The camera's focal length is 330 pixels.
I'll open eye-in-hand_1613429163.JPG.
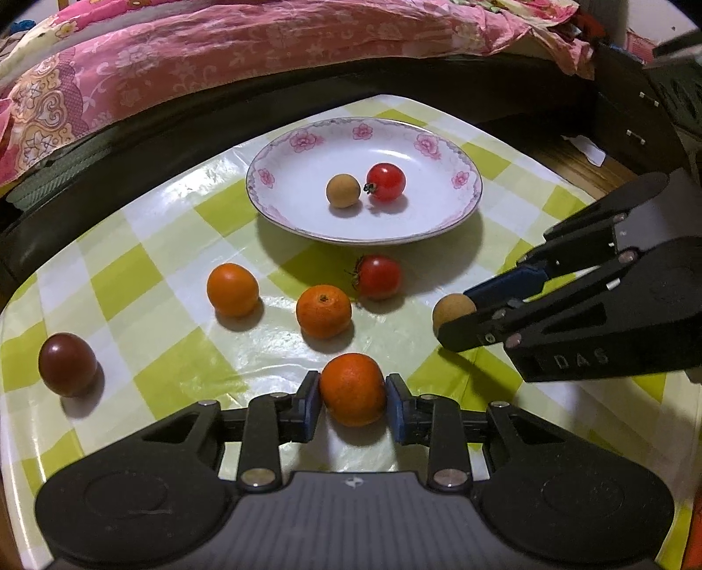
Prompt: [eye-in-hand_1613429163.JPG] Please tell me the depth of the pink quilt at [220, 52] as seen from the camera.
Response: about 237 mm

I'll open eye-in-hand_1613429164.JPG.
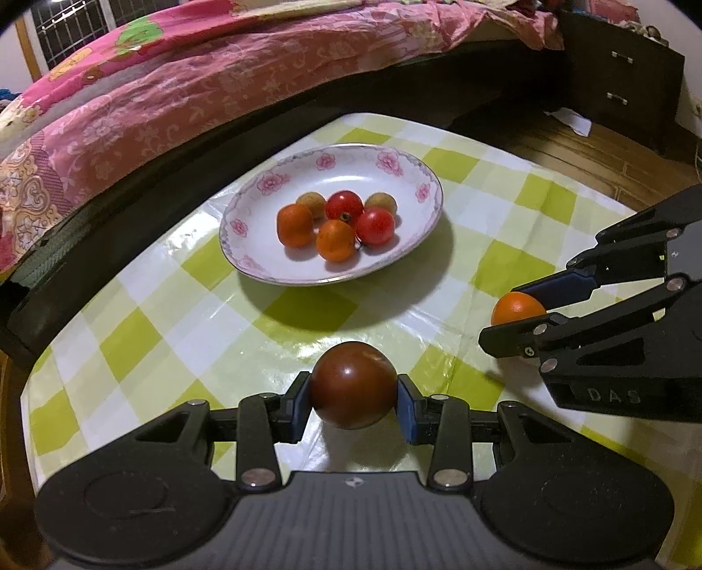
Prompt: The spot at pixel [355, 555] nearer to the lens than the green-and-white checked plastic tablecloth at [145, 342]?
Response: yes

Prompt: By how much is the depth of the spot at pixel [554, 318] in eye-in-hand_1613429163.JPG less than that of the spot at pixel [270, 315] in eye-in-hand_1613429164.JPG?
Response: 130 mm

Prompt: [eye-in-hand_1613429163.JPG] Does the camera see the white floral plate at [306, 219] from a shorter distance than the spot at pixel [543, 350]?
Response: no

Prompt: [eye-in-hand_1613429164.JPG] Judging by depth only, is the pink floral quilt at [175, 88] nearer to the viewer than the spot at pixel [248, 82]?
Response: yes

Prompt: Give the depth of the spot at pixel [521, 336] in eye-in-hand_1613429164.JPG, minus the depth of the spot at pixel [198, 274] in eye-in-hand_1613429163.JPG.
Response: -71 mm

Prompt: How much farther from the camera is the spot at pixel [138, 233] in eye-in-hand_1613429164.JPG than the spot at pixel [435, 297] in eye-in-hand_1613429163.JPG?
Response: 87 mm

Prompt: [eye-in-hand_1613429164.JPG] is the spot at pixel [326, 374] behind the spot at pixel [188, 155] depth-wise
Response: no

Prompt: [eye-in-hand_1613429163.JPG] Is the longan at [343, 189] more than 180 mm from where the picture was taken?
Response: yes

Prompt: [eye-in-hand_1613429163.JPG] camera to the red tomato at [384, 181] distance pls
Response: about 232 mm

